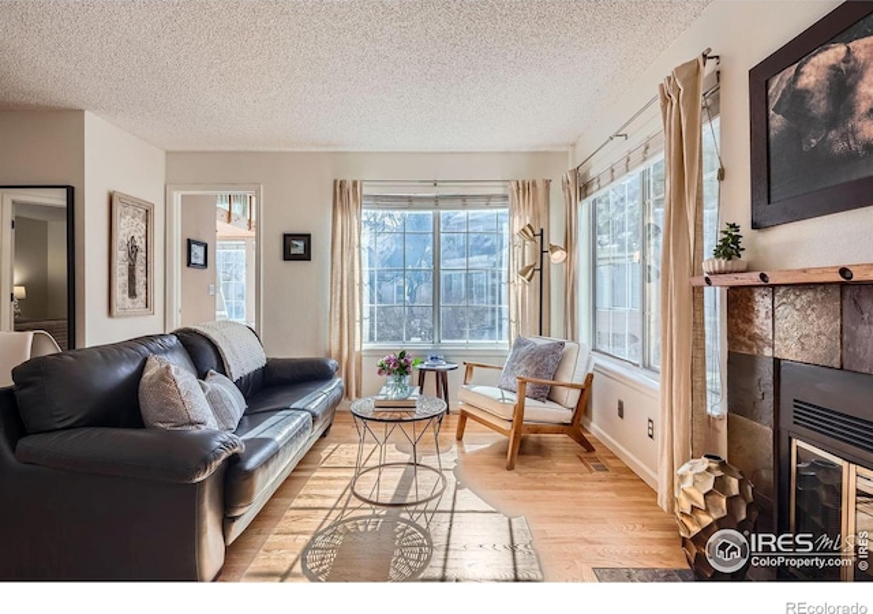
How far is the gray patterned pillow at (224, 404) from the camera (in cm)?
215.0
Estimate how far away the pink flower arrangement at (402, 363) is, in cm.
280.9
